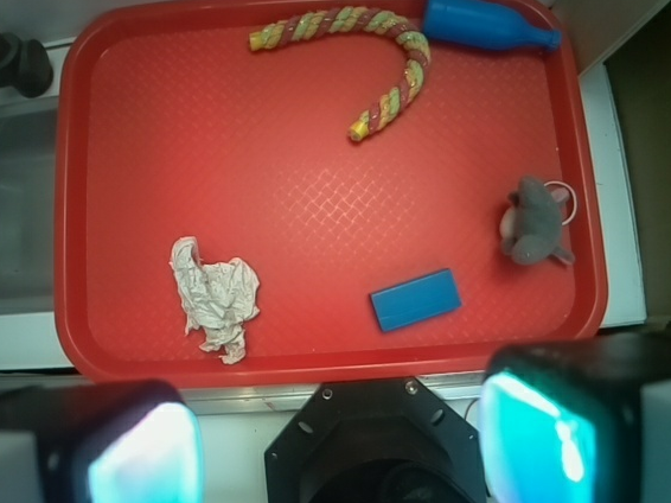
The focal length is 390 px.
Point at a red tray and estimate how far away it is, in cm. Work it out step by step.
Location: (80, 189)
Endpoints: (54, 203), (592, 168)
Size in the image = sqrt((592 - 54)^2 + (203 - 168)^2) = 539 px
Physical size: about 40.0 cm
Depth = focal length * physical size / size in the image = 390 * 40.0 / 539 = 28.9 cm
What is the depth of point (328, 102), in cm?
29.9
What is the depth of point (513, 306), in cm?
29.0
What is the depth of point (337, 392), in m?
0.266
